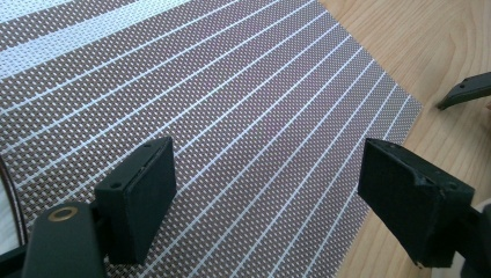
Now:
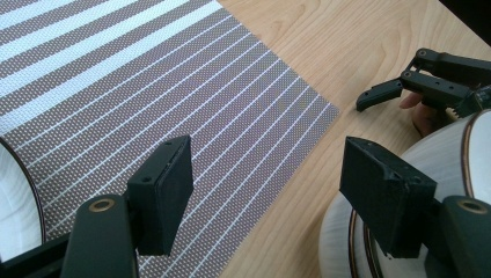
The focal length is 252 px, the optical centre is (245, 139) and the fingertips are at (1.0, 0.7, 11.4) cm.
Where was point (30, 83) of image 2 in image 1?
[5, 25]
